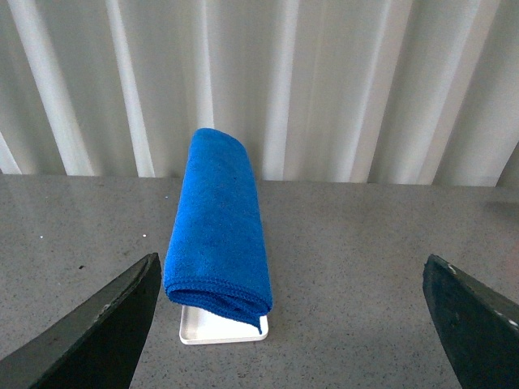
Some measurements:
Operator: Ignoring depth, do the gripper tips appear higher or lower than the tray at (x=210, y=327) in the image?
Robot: higher
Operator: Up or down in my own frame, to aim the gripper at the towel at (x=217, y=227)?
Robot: down
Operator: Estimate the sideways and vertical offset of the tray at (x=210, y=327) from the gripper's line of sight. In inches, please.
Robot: left by 2.7 in and down by 10.4 in
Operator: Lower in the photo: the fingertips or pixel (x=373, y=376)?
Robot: pixel (x=373, y=376)
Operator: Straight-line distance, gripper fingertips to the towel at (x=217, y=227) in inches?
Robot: 9.4 in
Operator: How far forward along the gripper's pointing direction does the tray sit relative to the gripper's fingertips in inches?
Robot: 7.3 in
